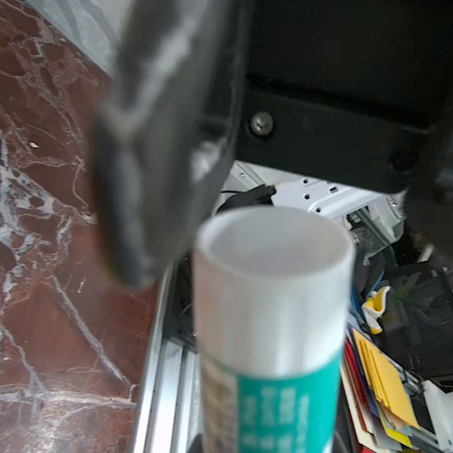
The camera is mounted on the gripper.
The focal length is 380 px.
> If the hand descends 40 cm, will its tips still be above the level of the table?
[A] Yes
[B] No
B
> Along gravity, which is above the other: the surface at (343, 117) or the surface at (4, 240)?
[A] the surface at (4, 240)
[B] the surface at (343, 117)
B
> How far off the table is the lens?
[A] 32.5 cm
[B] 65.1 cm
A
